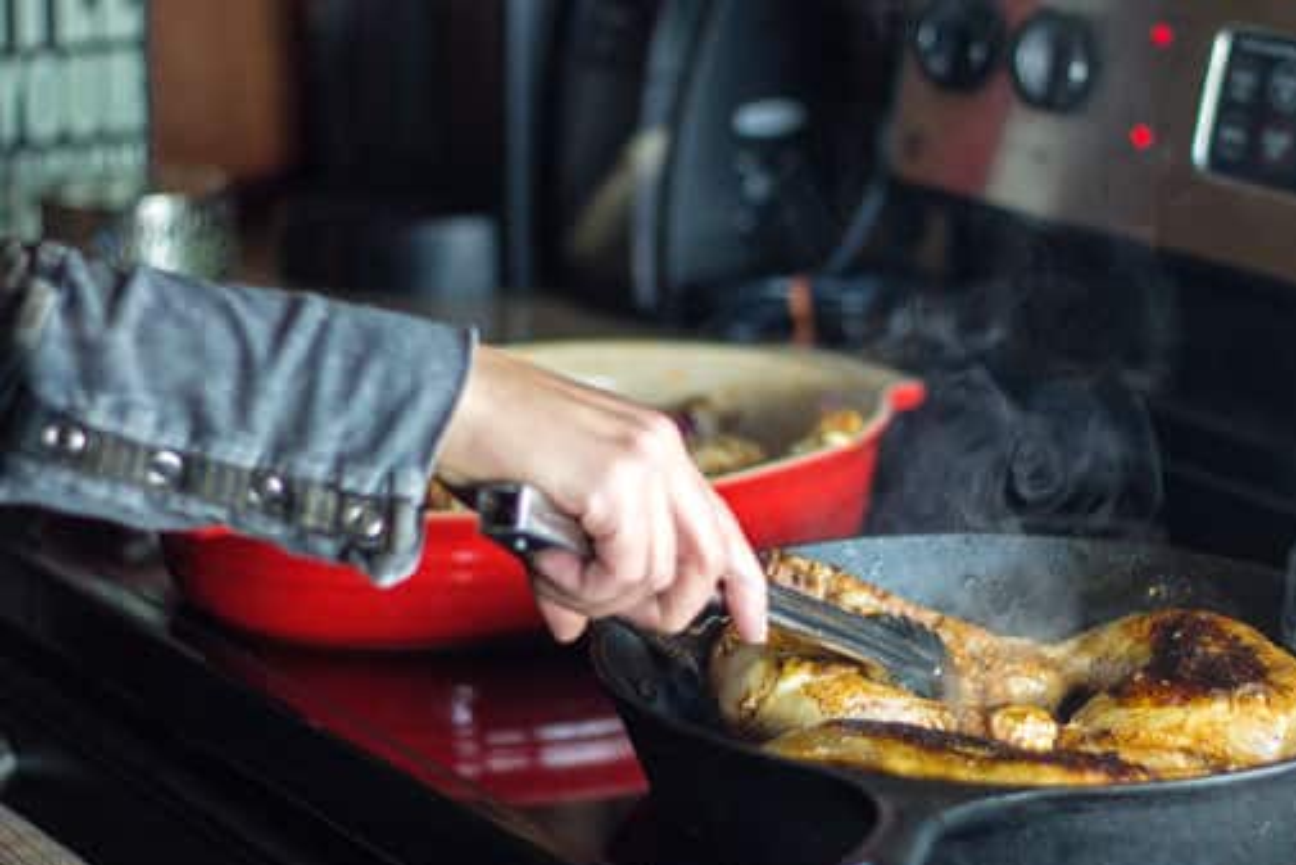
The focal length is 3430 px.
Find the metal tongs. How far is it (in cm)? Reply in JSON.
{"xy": [789, 607], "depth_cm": 122.8}
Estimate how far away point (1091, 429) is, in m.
1.550
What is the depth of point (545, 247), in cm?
197.9
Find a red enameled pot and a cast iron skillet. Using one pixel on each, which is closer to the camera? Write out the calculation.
Red enameled pot: at (496, 578), depth ≈ 137.6 cm
Cast iron skillet: at (1032, 827), depth ≈ 111.9 cm
Depths: 111.9 < 137.6
Closer: cast iron skillet
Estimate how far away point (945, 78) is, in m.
1.631
